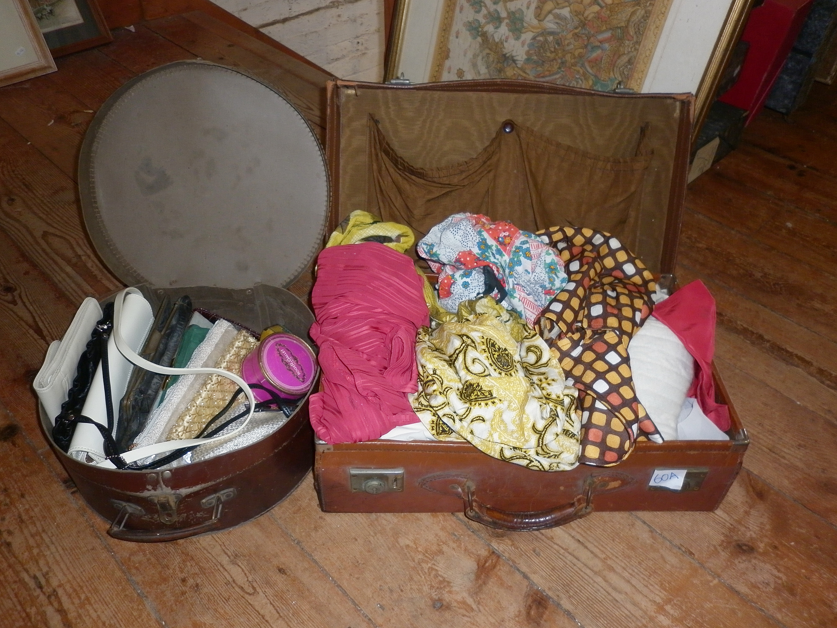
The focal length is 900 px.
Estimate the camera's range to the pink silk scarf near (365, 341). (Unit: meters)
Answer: 1.18 m.
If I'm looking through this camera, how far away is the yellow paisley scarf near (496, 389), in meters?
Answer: 1.14 m.
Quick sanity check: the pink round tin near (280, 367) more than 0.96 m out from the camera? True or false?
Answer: True.
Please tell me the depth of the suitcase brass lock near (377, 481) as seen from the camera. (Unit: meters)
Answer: 1.20 m.
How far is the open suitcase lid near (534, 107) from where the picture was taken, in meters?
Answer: 1.37 m.
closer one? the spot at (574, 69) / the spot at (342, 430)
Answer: The spot at (342, 430).
